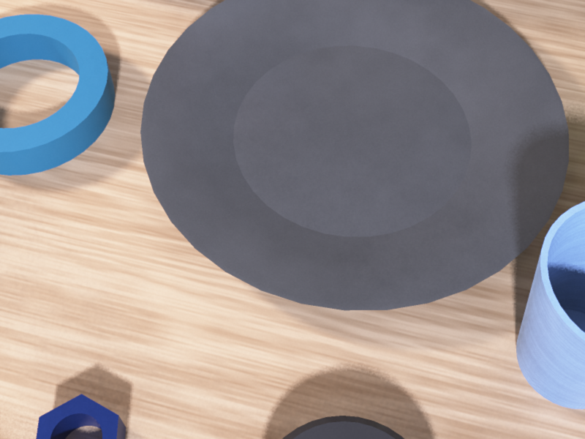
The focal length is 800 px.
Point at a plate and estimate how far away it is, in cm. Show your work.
Location: (355, 146)
Edge pixels: (142, 155), (568, 155)
Size in pixels = 568 - 142 = 426 px
Actual size ~ 24.9 cm
Depth = focal length * actual size / size in pixels = 800 * 24.9 / 426 = 46.8 cm
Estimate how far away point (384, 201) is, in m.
0.47
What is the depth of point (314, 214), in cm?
46.4
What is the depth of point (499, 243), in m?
0.44
